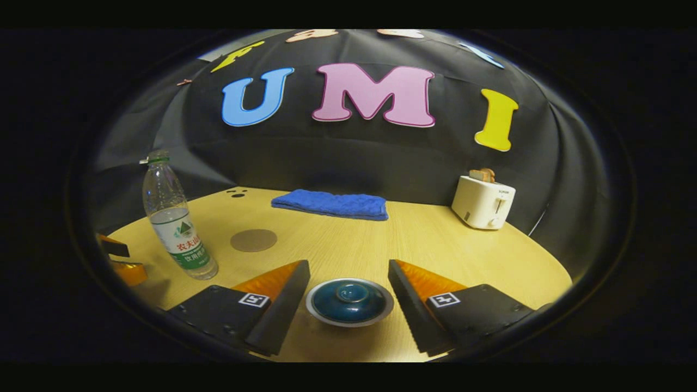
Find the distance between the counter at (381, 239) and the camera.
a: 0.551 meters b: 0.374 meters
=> b
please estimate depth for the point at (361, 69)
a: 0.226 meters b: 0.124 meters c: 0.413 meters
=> c
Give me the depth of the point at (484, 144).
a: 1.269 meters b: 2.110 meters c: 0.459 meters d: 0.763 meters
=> c
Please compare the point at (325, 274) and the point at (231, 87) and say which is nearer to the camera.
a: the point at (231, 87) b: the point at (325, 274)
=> b
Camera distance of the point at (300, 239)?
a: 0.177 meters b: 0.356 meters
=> b
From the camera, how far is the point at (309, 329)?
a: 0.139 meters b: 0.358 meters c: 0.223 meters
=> a
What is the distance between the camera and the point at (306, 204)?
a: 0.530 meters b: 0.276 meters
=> a
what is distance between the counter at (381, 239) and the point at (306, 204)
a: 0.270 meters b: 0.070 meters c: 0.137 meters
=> a
